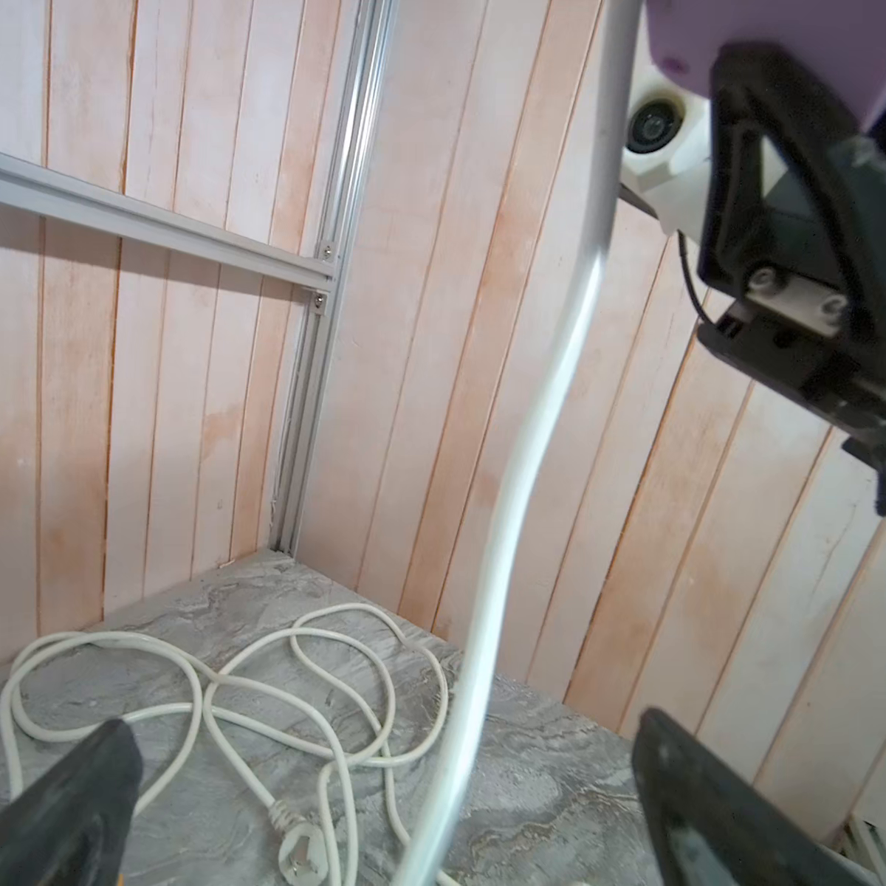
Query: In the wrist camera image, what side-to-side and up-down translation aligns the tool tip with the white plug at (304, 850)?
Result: left by 5.4 cm, down by 27.7 cm
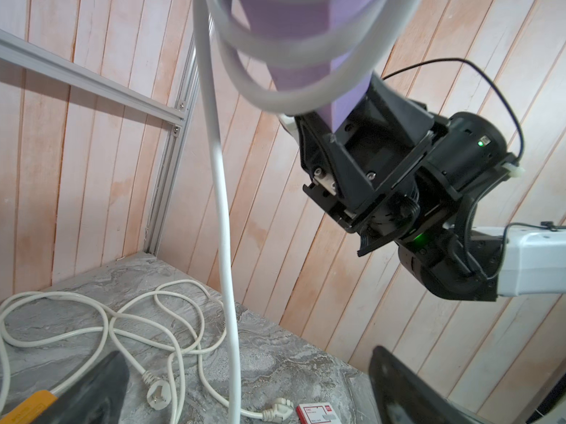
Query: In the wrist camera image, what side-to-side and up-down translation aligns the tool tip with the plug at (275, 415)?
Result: right by 4.2 cm, down by 33.6 cm
